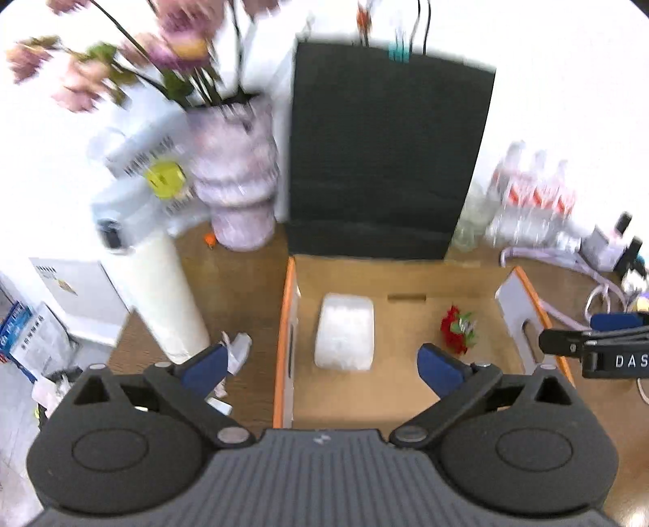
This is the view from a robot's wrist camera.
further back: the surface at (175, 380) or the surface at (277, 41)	the surface at (277, 41)
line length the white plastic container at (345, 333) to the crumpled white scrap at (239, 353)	134 mm
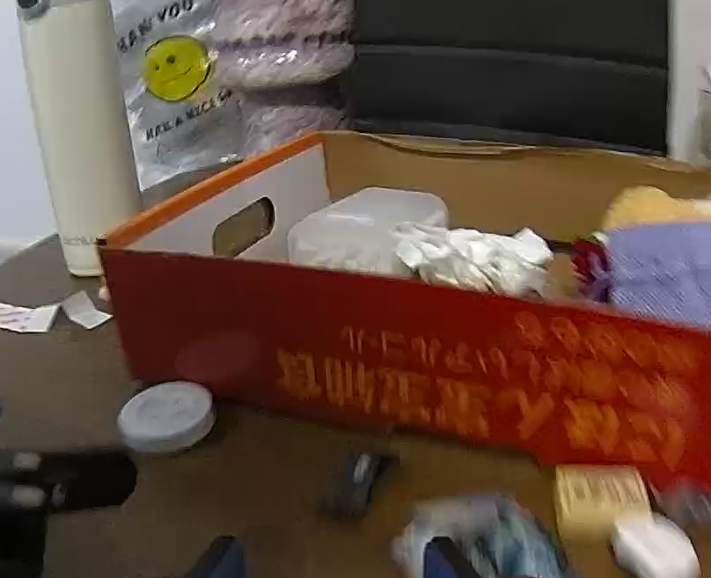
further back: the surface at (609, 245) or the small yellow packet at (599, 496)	the surface at (609, 245)
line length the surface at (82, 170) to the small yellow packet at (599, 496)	366 mm
